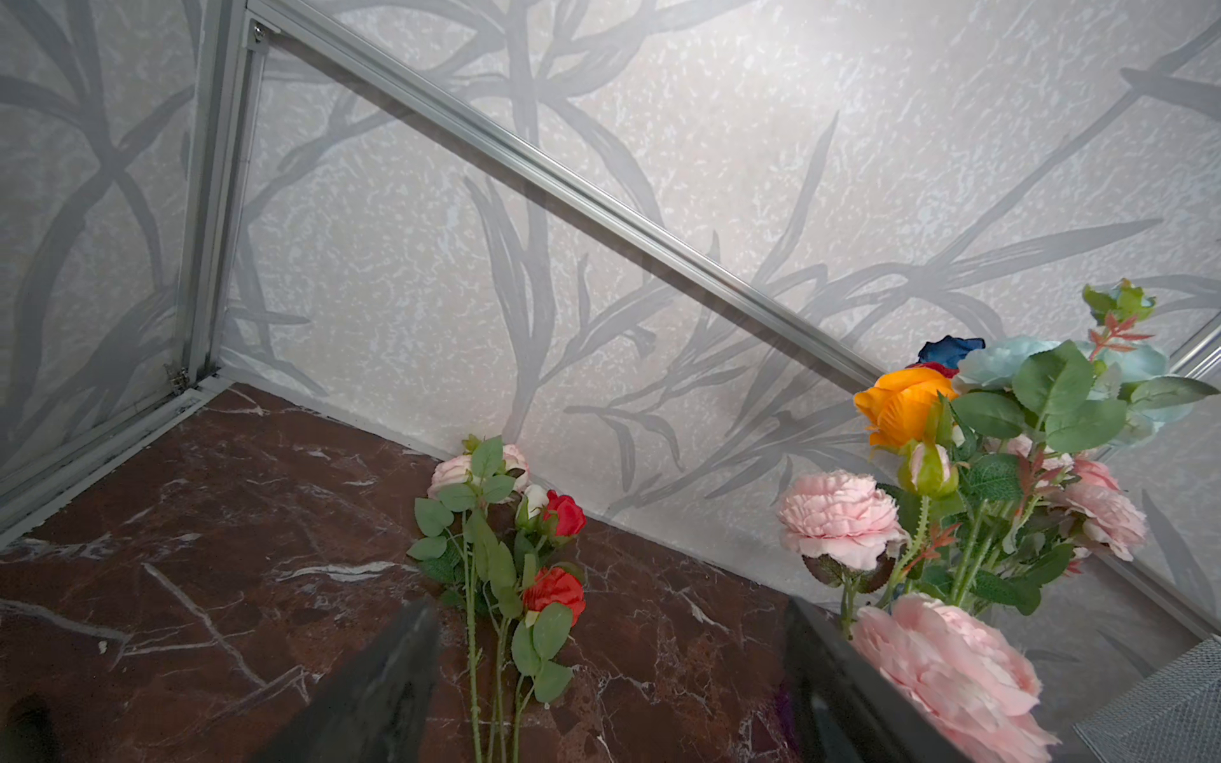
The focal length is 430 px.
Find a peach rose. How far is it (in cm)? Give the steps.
Location: (837, 515)
Edges: (834, 558), (856, 475)
Apparent size = sqrt((856 - 834)**2 + (558 - 475)**2) = 86 px
Physical size ~ 4.9 cm
Depth = focal length * physical size / apparent size = 430 * 4.9 / 86 = 24.5 cm
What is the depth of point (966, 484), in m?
0.295
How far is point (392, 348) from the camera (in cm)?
57.2
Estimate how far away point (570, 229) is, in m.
0.519
